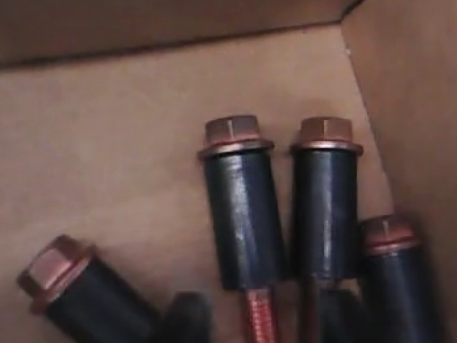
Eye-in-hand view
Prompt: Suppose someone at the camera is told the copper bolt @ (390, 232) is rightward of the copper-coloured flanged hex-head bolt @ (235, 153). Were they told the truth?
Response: Yes

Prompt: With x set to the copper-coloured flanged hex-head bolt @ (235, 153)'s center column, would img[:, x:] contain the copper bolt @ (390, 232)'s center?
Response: Yes

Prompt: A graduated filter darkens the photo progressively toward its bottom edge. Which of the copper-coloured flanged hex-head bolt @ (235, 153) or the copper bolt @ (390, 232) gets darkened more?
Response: The copper bolt

